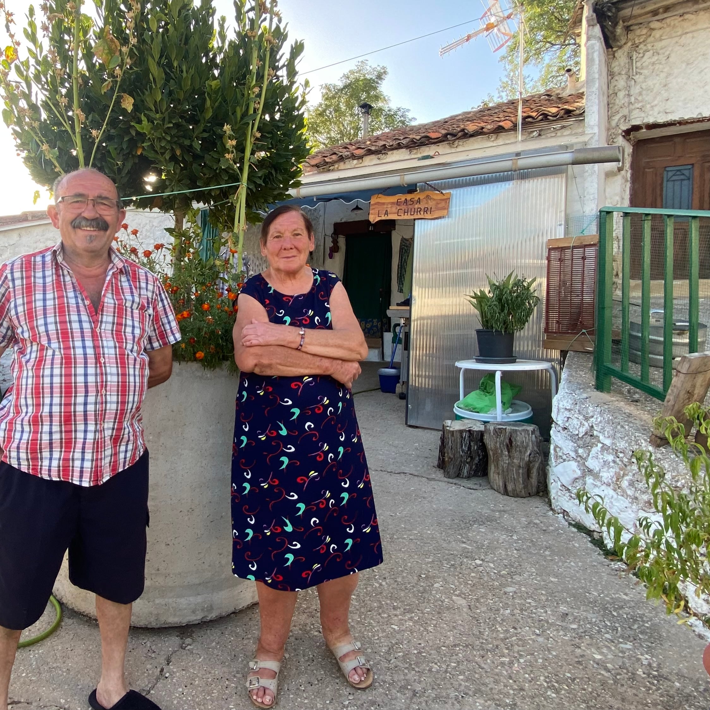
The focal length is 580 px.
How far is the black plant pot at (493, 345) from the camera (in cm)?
487.5
